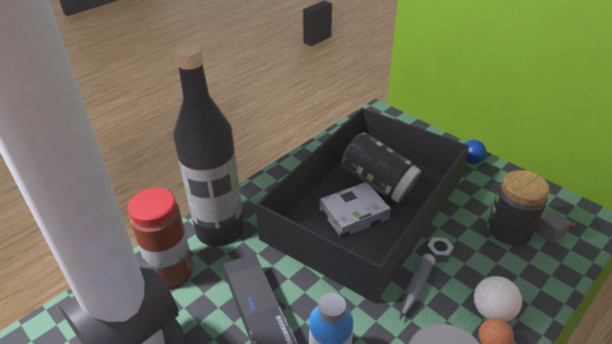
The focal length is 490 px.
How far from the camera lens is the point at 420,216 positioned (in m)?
0.69

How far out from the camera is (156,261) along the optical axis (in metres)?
0.64

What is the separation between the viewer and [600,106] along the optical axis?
0.78m

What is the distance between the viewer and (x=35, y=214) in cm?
38.7

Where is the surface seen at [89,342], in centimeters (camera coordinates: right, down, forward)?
(-20.7, 16.3, 47.2)

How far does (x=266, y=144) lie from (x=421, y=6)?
1281mm

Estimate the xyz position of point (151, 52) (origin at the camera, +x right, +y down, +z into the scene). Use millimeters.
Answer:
(-869, -672, 2783)

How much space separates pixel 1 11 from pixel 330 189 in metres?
0.60

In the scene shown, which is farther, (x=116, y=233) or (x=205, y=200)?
(x=205, y=200)

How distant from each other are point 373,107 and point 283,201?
36.0 cm

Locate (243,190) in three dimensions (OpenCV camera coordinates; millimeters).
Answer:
(-105, 32, 829)

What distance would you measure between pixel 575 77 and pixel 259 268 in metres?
0.58

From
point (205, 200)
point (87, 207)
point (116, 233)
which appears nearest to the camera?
point (87, 207)

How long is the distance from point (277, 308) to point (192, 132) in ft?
0.80

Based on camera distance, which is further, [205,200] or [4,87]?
[205,200]

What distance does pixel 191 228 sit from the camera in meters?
0.77

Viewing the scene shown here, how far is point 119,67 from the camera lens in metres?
2.66

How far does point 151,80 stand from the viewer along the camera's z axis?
8.378ft

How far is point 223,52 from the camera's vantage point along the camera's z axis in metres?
2.77

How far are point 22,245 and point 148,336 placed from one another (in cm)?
144.5

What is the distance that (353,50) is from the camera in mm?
2784

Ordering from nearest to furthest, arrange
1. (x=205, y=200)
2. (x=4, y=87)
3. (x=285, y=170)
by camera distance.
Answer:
(x=4, y=87) → (x=205, y=200) → (x=285, y=170)
